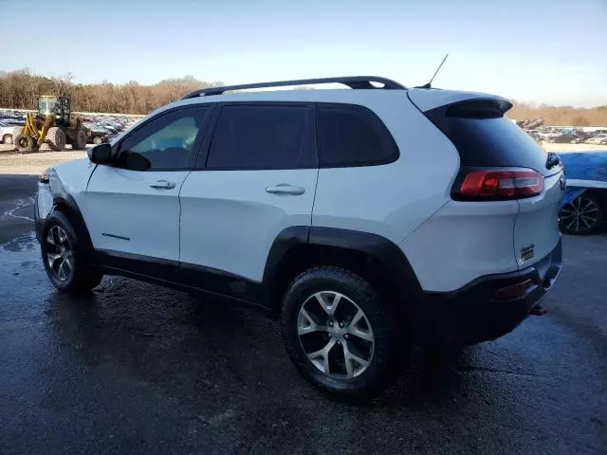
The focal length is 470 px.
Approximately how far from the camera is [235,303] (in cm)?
318

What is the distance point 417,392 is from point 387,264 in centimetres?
94

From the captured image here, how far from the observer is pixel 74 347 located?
3.38 meters

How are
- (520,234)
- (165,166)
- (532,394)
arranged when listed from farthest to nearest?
1. (165,166)
2. (532,394)
3. (520,234)

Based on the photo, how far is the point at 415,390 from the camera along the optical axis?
9.51ft

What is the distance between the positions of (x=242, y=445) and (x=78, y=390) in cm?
114

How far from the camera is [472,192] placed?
2.30 m

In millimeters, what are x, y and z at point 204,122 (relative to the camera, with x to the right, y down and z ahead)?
(-702, -743, 3357)

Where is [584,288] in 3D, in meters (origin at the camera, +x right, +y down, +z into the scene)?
(2.88, 0.63, 4.86)

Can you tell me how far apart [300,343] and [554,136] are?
37621 mm

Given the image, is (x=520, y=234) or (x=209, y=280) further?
(x=209, y=280)

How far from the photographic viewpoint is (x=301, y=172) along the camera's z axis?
9.11 ft

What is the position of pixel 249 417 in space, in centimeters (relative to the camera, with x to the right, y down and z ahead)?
(-29, 104, 259)

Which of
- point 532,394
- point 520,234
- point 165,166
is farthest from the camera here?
point 165,166

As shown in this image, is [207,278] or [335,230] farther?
[207,278]

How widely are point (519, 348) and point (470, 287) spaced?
5.06ft

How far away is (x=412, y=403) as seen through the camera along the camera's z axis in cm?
276

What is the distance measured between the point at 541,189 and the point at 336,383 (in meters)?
1.56

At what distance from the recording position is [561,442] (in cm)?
241

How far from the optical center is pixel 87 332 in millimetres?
3635

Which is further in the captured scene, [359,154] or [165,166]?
[165,166]

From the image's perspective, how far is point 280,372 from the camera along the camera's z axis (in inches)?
122

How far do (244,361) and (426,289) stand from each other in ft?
4.71
